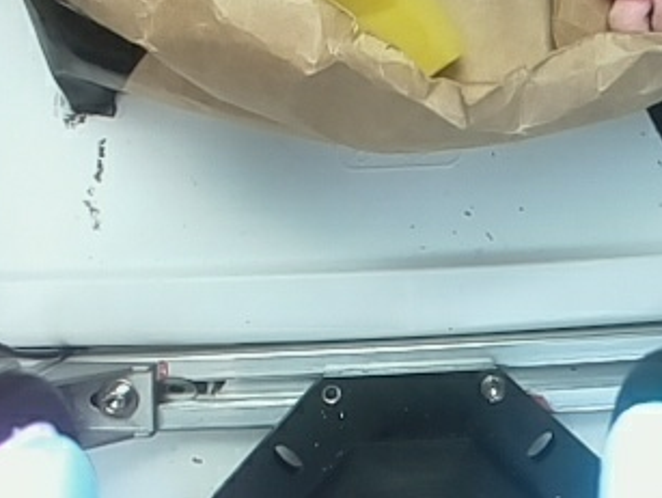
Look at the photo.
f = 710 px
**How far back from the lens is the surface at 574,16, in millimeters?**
273

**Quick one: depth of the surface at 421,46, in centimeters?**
25.1

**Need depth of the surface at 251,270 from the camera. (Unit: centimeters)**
28.7

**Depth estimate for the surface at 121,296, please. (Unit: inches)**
11.4

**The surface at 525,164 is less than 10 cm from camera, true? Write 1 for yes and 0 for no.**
0

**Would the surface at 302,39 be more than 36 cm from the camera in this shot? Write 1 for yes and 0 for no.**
0

